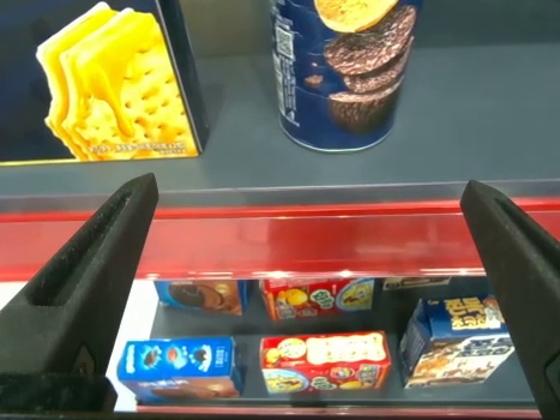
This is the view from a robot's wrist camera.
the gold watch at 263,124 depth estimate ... gold watch not found
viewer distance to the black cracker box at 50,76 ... 6.9 inches
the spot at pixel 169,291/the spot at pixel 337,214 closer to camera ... the spot at pixel 337,214
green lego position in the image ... no green lego visible
